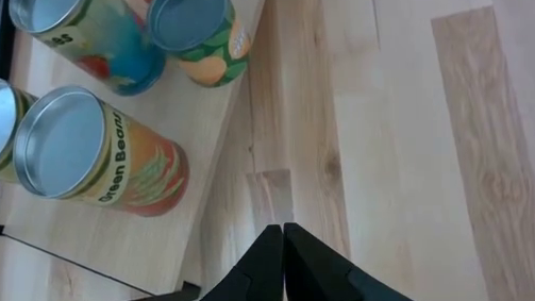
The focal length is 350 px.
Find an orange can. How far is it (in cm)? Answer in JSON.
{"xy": [93, 159], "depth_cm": 18.7}
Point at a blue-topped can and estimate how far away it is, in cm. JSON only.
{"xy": [77, 16], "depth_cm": 22.6}
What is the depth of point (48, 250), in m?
0.306
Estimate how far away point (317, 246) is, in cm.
8.7
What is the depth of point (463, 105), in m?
0.269
